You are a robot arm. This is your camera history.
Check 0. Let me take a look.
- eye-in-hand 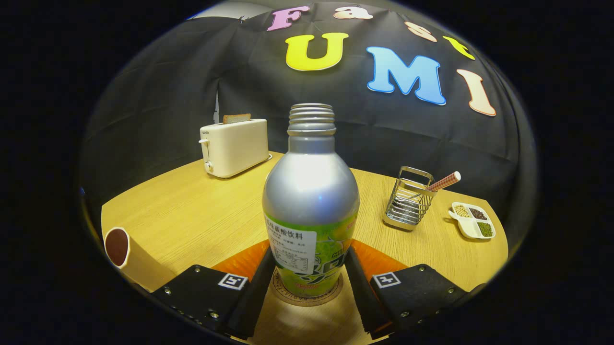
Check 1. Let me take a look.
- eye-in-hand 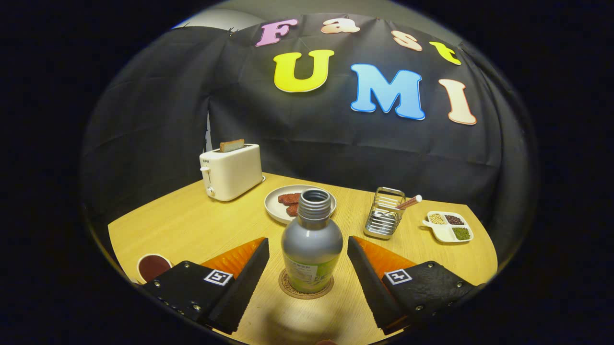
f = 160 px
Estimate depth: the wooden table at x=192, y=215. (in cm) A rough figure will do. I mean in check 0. 25
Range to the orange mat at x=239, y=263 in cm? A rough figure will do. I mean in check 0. 9
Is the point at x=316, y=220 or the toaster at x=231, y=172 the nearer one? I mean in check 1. point at x=316, y=220
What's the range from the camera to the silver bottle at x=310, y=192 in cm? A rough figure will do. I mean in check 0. 8
